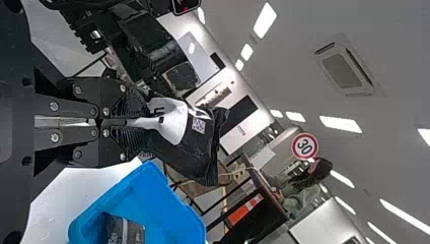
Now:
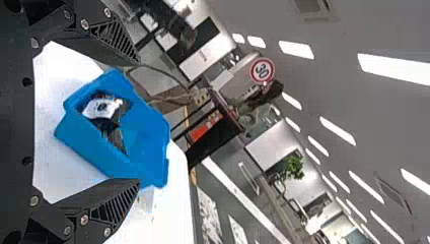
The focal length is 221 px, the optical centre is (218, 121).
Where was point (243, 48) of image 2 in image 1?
[282, 122]
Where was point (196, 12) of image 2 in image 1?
[235, 91]
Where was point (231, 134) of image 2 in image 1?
[275, 220]
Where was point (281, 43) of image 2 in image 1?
[322, 118]
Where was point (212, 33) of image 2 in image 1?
[250, 109]
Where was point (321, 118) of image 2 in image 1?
[383, 201]
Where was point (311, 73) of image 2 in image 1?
[361, 148]
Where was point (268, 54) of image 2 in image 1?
[309, 129]
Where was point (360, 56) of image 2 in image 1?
[422, 131]
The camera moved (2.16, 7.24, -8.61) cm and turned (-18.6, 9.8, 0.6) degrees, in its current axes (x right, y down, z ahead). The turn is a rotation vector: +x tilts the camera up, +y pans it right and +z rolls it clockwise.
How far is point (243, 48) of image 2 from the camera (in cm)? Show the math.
In image 1: (282, 122)
Lens distortion: small
With the camera's turn undone = (282, 122) rotated by (18.6, -9.8, -0.6) degrees = (244, 48)
Disparity in x = 244 - 243 = 1 px, too small to triangulate
Estimated depth ≈ 790.3 cm
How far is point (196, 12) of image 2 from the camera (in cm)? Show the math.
In image 1: (235, 91)
Lens distortion: small
With the camera's turn undone = (235, 91) rotated by (18.6, -9.8, -0.6) degrees = (196, 11)
Disparity in y = 11 - 12 = -1 px, too small to triangulate
Estimated depth ≈ 745.6 cm
